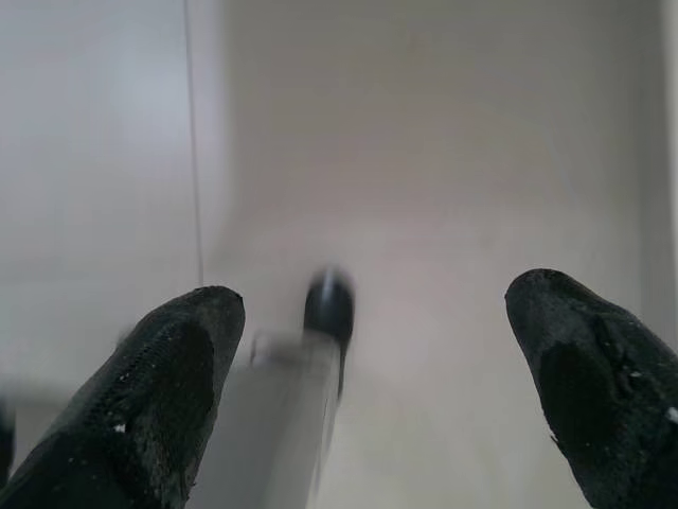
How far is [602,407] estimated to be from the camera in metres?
0.067

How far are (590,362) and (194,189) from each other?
0.635 m

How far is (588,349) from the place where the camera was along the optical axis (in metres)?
0.071

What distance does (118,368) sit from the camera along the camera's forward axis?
0.217ft

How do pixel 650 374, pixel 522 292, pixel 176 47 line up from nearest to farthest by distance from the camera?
pixel 650 374 → pixel 522 292 → pixel 176 47

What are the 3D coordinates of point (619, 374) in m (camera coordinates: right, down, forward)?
(0.042, 0.019, 0.065)

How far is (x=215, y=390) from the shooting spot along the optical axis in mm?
85

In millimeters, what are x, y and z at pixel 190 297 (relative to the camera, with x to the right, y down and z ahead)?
(-31, 10, 88)

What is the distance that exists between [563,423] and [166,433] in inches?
2.67

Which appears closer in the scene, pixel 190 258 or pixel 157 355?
pixel 157 355

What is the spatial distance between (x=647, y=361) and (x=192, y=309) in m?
0.075

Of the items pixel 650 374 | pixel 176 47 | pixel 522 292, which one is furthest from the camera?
pixel 176 47

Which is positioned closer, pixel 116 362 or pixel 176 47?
pixel 116 362

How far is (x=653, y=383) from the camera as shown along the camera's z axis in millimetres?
60

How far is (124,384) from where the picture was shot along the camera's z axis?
0.205ft

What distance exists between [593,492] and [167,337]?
0.075 metres

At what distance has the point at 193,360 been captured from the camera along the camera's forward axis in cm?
7.5

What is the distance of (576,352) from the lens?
0.241ft

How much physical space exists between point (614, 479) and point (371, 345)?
57.0 cm

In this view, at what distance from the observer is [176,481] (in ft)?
0.226

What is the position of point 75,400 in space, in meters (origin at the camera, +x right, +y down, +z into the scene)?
(-0.039, 0.022, 0.063)

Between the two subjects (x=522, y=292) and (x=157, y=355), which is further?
(x=522, y=292)

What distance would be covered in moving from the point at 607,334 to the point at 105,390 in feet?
0.252
